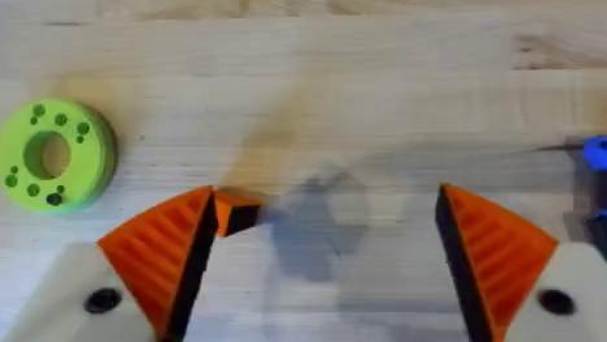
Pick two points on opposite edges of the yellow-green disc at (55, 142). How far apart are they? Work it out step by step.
True span ≈ 8.7 cm
Edge pixels: (55, 98), (55, 212)
Span in pixels = 212 - 98 = 114 px
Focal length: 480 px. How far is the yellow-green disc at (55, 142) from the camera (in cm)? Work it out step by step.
Depth = focal length × true span / span in pixels = 480 × 8.7 / 114 = 36.6 cm
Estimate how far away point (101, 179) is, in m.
0.364
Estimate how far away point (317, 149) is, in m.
0.368
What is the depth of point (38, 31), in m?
0.389
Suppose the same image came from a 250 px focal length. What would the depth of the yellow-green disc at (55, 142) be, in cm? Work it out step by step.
Depth = focal length × true span / span in pixels = 250 × 8.7 / 114 = 19.1 cm
